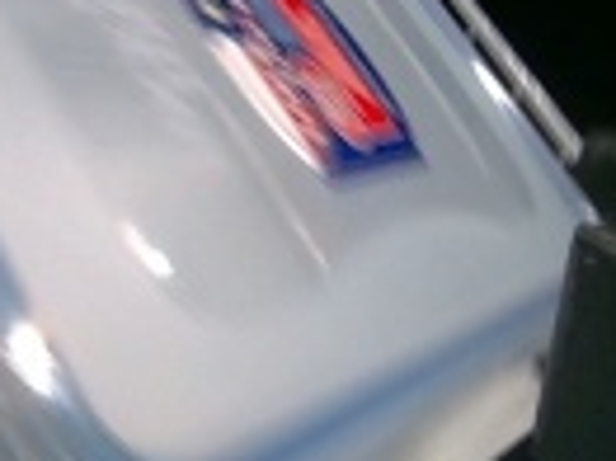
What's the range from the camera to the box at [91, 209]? 124 mm
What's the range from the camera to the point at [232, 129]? 159 mm
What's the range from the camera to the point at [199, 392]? 120 mm
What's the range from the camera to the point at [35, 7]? 140 mm
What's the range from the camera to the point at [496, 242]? 212 mm
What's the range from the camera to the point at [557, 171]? 268 mm
